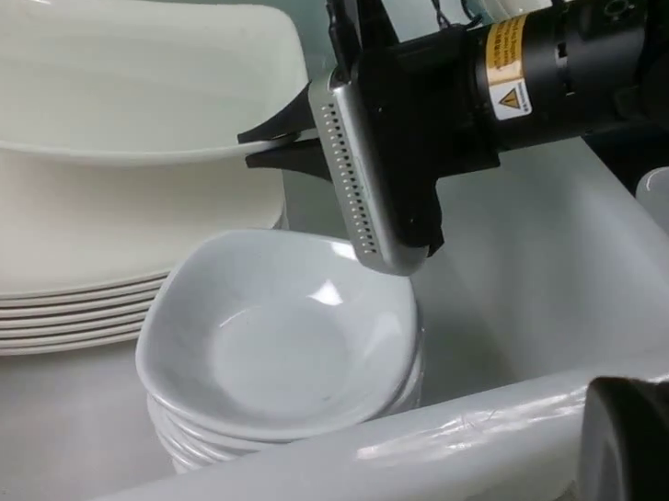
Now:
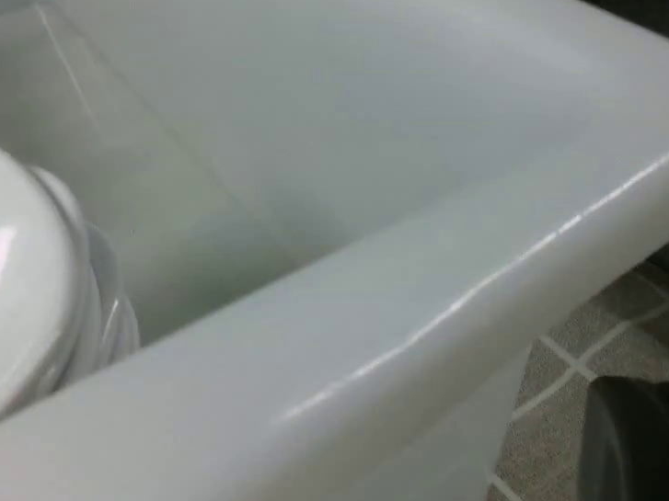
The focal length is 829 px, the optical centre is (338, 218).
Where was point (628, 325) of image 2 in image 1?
out of view
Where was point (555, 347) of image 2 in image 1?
hidden
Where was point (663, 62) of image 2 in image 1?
out of view
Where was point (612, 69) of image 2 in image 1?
out of view
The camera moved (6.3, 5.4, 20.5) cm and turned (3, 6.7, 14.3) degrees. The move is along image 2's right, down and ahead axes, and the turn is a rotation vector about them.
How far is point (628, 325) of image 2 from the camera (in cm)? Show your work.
Match in image 1: out of view, so can't triangulate
Estimated depth ≈ 28.3 cm
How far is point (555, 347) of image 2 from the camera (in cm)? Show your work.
Match in image 1: hidden, so can't triangulate
Estimated depth ≈ 28.0 cm
